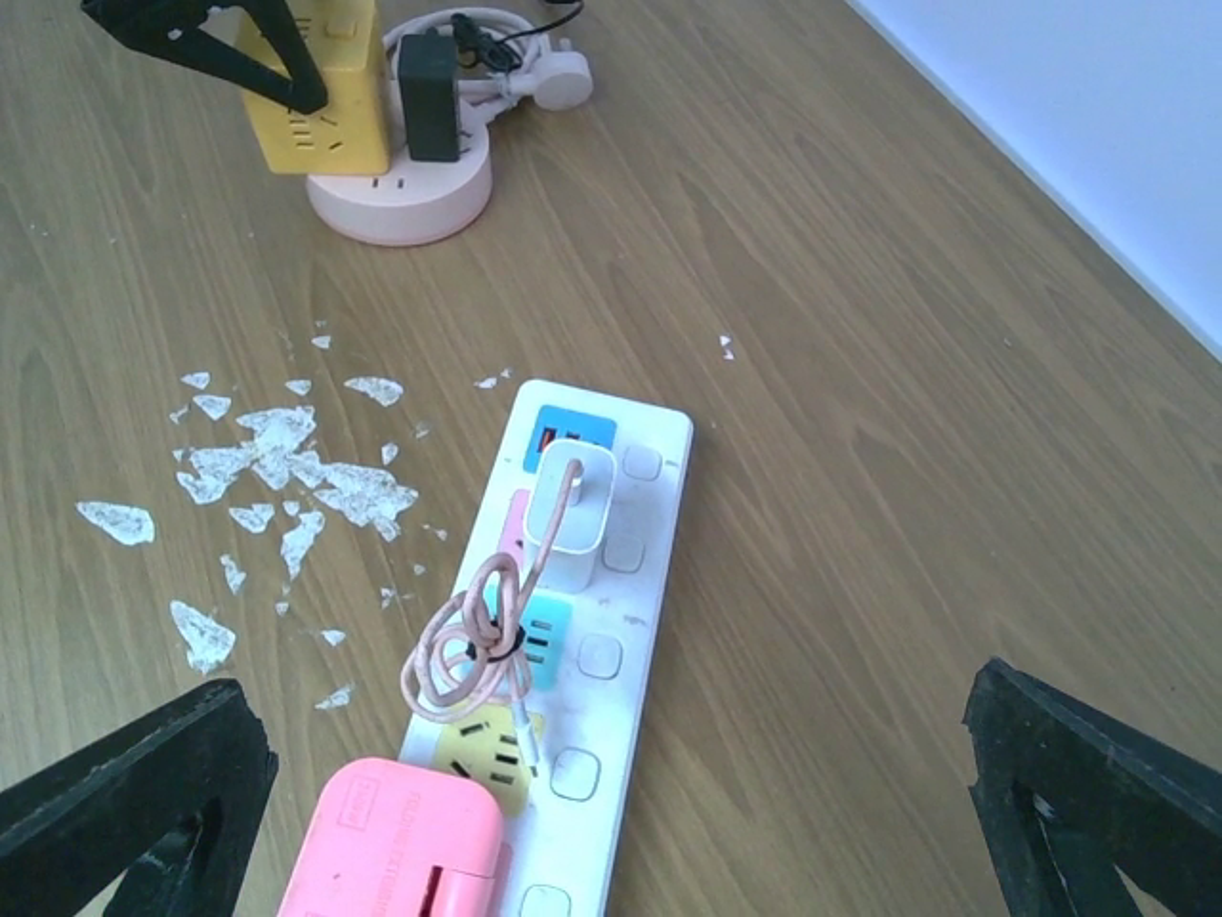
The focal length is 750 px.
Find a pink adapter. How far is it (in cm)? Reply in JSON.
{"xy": [401, 839], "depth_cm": 22.2}
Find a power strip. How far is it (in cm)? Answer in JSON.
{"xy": [592, 639], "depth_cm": 27.6}
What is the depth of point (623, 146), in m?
0.455
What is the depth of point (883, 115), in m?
0.497
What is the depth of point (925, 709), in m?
0.307
